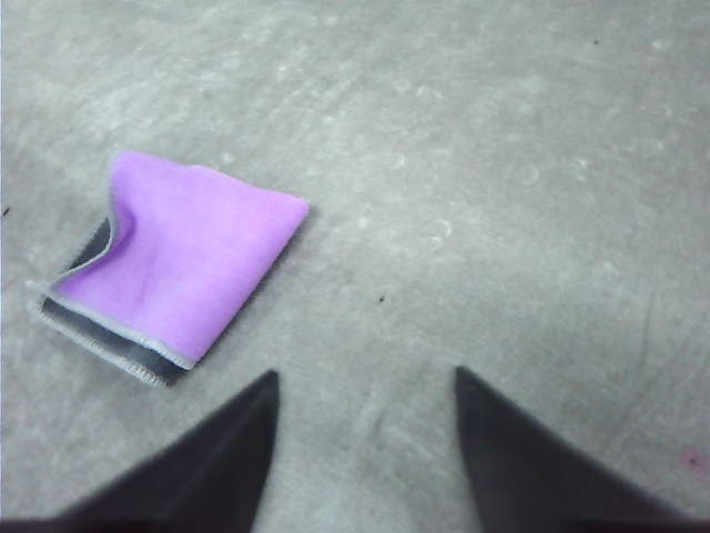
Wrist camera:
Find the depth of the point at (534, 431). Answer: 92 mm
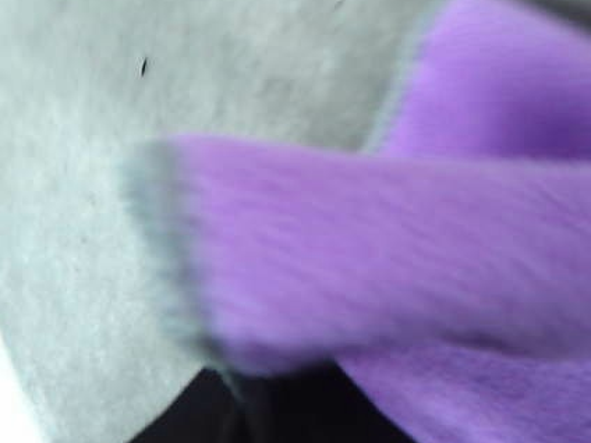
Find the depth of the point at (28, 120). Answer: 356 mm
